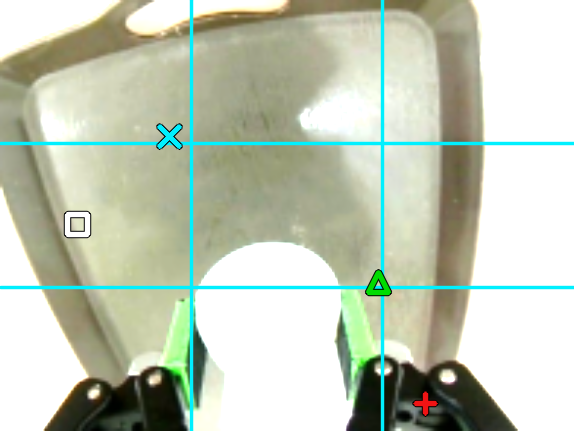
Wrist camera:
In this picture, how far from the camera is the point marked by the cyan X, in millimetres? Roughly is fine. Roughly 212 mm.
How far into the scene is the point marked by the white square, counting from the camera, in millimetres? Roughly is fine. Roughly 228 mm.
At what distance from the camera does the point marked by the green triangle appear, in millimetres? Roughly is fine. Roughly 266 mm.
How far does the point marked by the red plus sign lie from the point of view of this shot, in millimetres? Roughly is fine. Roughly 93 mm.
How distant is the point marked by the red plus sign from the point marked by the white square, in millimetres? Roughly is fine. Roughly 224 mm.
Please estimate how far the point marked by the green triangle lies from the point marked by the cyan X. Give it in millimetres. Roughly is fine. Roughly 167 mm.
